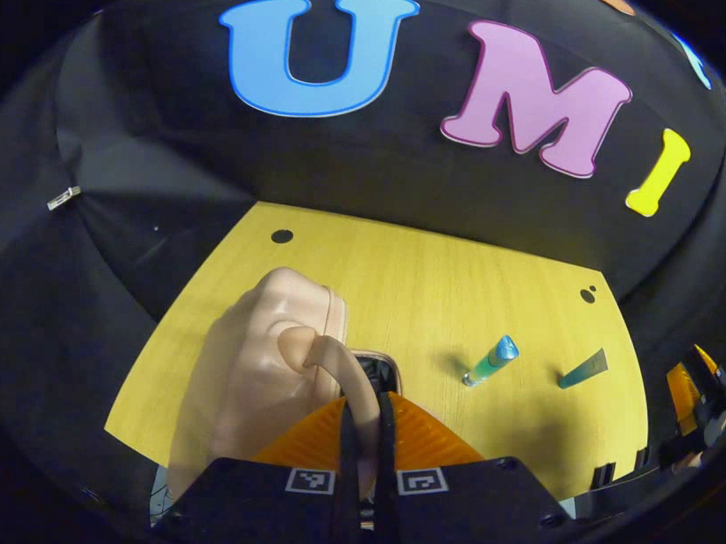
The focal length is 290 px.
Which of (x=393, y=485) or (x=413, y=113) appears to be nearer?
(x=393, y=485)

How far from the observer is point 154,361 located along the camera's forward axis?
388mm

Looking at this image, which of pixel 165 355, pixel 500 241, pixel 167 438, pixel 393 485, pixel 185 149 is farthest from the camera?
pixel 500 241

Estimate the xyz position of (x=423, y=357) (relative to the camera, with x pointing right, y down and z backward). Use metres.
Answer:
(0.106, 0.174, -0.483)

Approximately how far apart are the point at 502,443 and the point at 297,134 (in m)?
0.743

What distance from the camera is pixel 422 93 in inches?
15.14

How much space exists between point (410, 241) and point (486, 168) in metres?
0.285

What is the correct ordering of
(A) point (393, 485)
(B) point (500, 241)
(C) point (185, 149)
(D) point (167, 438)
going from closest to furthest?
1. (A) point (393, 485)
2. (D) point (167, 438)
3. (C) point (185, 149)
4. (B) point (500, 241)

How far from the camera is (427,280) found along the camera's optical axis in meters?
0.619

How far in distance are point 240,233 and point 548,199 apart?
741 mm

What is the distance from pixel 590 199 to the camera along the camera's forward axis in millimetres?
494

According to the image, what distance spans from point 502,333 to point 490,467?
21.24 inches

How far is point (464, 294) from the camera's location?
602 mm

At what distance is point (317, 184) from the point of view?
1.996 feet

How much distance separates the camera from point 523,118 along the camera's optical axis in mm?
384

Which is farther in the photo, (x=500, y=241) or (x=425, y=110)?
(x=500, y=241)

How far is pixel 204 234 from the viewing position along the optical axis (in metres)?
0.731

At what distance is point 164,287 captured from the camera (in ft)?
2.237

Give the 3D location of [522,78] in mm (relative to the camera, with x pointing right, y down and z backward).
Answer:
(262, -371, -312)

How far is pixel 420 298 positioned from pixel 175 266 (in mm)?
676

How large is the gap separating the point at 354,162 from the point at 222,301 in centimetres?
40.9

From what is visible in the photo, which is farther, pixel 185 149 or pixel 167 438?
pixel 185 149

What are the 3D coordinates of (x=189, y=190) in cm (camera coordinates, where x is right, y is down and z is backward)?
(-45.1, -23.6, -61.7)
